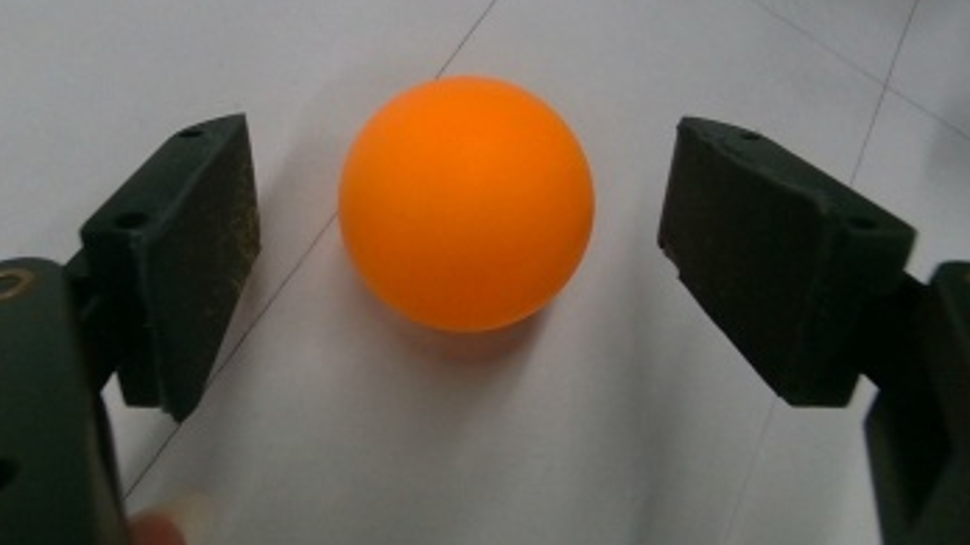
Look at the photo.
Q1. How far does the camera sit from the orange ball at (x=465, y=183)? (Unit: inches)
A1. 3

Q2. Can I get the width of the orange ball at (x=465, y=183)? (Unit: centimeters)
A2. 4

